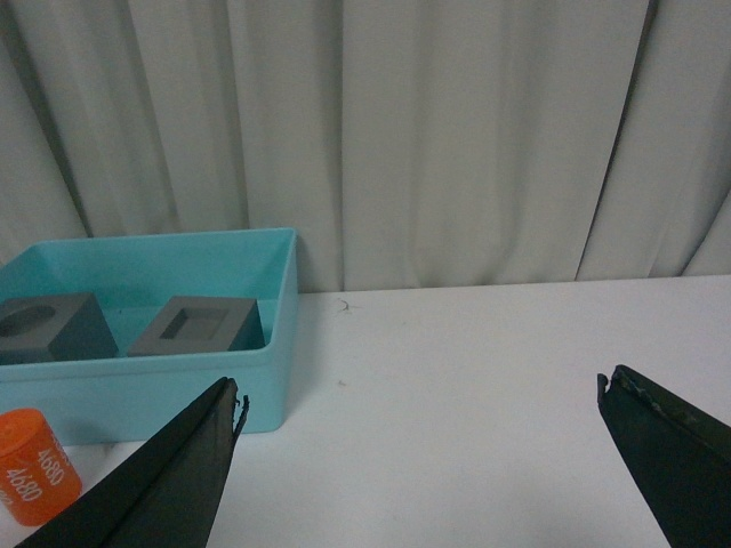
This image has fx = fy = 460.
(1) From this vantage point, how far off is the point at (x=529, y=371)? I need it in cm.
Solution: 48.1 centimetres
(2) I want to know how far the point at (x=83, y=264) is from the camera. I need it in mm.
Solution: 560 millimetres
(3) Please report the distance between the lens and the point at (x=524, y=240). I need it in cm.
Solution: 59.2 centimetres
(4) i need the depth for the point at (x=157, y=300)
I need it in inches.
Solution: 23.2 inches
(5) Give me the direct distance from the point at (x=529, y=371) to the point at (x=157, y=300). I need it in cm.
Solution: 46.4 centimetres
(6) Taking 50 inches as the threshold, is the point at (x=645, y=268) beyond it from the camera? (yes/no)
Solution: no
